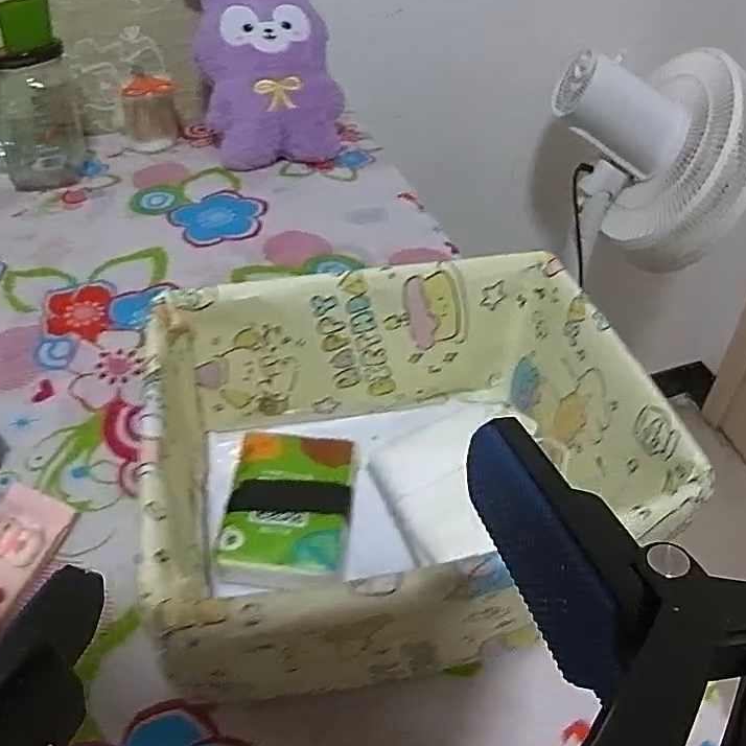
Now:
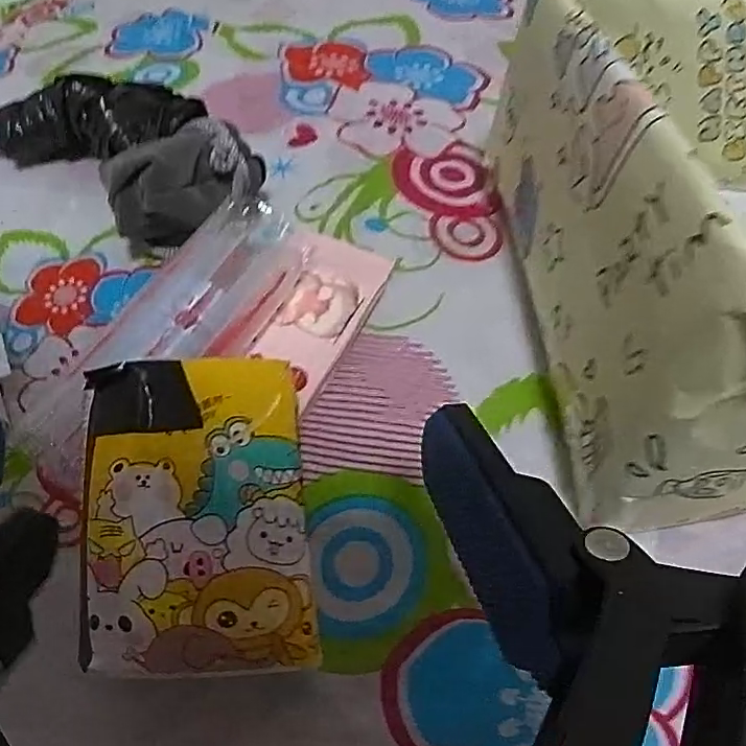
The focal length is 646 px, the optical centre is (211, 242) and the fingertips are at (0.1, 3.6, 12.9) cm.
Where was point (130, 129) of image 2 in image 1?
out of view
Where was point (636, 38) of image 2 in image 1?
[254, 330]
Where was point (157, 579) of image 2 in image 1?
out of view
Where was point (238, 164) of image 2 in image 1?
out of view
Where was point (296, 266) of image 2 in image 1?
[5, 516]
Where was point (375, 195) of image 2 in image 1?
[84, 446]
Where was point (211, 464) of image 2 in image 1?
out of view
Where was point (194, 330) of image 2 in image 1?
out of view
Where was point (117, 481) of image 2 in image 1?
out of view
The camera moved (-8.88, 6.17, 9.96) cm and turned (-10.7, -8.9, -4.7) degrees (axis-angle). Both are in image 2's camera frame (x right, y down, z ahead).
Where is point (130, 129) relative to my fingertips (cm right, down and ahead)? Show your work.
In image 1: out of view, so can't triangulate
Depth ≈ 27.0 cm
Right of the camera = (x - centre x) × depth / focal length = (130 - 211) × 27.0 / 646 = -3.4 cm
Down from the camera = (y - centre y) × depth / focal length = (129 - 242) × 27.0 / 646 = -4.7 cm
Offset = (right, down, depth) - fingertips = (-3.4, -4.7, 27.0) - (0.1, 3.6, 12.9) = (-3.5, -8.3, 14.1) cm
Would the fingertips close on that exact spot? no
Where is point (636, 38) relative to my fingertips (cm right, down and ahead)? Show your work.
In image 1: (254, 330)
Lens distortion: too large to triangulate
Depth ≈ 18.5 cm
Right of the camera ≈ 15.2 cm
Down from the camera ≈ -7.3 cm
Offset = (right, down, depth) - fingertips = (15.2, -7.3, 18.5) - (0.1, 3.6, 12.9) = (15.1, -10.9, 5.6) cm
Would the fingertips close on that exact spot? no
